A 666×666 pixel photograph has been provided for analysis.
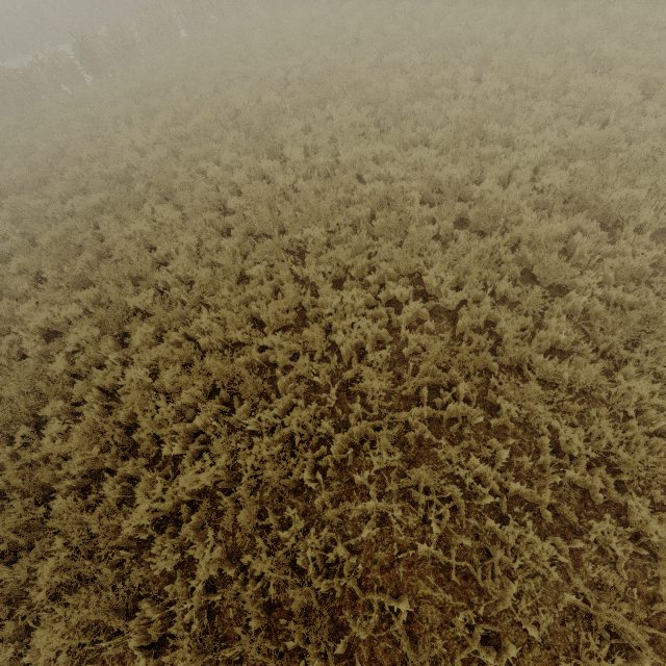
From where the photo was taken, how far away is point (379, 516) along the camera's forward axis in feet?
13.9

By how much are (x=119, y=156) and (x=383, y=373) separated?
11.7m

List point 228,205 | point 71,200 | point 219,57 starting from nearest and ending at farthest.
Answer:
point 228,205 < point 71,200 < point 219,57

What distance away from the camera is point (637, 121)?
6.99 metres

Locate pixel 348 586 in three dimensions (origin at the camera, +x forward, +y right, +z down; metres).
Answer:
(3.73, 0.17, 2.84)

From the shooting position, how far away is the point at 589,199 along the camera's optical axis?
230 inches

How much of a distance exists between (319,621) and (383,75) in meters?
13.2

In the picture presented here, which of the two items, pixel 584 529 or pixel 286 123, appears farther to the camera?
pixel 286 123

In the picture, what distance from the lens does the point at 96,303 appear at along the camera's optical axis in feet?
24.0

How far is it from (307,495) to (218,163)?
9.46 meters

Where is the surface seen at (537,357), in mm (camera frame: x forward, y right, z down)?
(4637, 2847, 341)

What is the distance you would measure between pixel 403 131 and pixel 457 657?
31.3 ft

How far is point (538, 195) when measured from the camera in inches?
265

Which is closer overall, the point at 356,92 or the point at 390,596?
the point at 390,596

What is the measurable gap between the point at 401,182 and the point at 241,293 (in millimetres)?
4092

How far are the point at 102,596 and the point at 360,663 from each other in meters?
2.99

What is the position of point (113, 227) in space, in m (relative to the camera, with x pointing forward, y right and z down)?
(8.47, -5.57, -2.69)

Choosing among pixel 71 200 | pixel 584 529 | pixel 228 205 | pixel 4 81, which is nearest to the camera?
pixel 584 529

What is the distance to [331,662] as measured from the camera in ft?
11.2

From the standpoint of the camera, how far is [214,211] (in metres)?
7.75

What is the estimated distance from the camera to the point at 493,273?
18.4 feet

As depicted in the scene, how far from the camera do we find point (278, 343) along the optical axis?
225 inches

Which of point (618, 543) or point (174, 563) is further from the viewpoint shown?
point (174, 563)
